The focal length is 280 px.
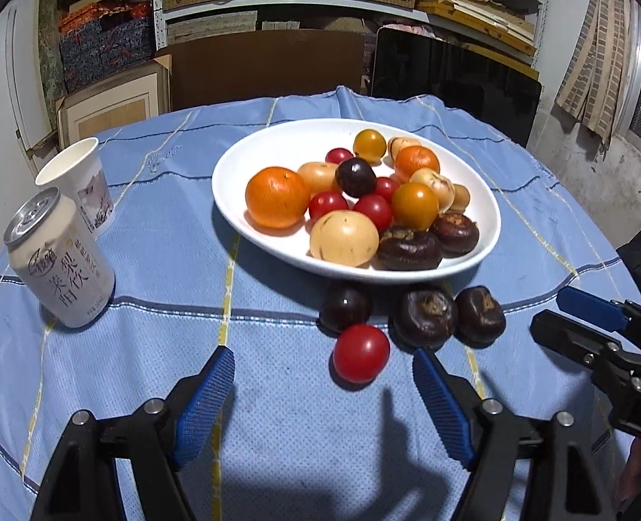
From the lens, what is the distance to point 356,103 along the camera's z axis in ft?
1.475

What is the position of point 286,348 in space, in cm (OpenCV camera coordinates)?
(-2.0, 5.0, 15.4)

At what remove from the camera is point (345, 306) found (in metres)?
0.152

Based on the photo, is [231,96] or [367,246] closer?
[367,246]

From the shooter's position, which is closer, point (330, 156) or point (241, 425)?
point (241, 425)

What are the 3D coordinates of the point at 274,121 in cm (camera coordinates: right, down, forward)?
(-7.0, -21.3, 38.7)

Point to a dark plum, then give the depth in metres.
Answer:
(345, 307), 0.152 metres

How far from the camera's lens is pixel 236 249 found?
0.200 meters

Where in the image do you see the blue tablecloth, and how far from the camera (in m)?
[145, 342], 0.148 m

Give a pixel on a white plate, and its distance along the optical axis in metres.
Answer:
(254, 161), 0.261 metres

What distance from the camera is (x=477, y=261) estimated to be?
16.1 centimetres

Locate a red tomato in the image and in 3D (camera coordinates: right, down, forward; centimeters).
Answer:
[361,353], at (2.0, 4.5, 13.0)

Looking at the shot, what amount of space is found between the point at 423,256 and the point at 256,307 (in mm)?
110

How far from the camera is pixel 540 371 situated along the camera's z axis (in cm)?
14.6

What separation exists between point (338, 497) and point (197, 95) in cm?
131.4

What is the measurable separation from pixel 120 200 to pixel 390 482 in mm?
344

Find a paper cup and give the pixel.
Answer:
(77, 183)

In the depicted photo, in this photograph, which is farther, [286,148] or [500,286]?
[286,148]

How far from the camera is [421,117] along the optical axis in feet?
1.424

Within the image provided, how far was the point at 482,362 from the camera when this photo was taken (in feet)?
0.502

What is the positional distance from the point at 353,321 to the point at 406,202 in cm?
9.5

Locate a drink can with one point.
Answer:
(59, 258)

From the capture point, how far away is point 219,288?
179mm
